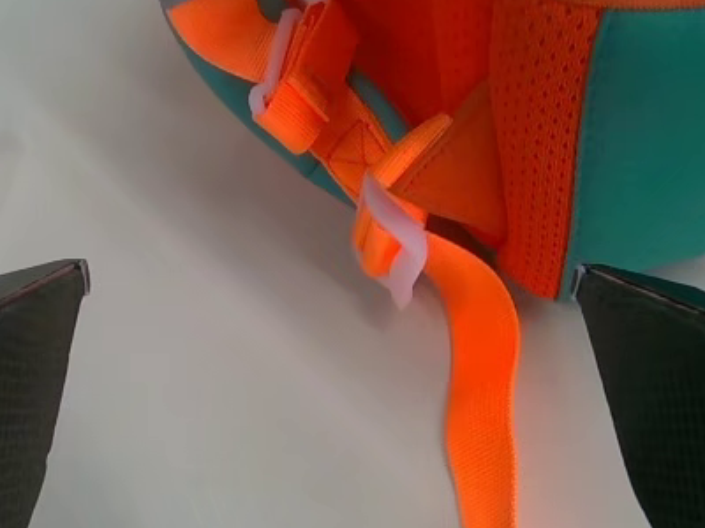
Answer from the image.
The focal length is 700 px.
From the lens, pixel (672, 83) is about 13.2 cm away.
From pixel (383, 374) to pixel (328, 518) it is 4.2 cm.
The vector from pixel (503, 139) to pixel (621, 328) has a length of 7.3 cm.
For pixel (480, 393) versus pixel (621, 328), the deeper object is pixel (480, 393).
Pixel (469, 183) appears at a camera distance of 17.0 cm.
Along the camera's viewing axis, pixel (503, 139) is 15.5 cm out.
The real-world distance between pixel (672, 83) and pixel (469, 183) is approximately 5.1 cm.
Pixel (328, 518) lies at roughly 17.0 cm from the camera.
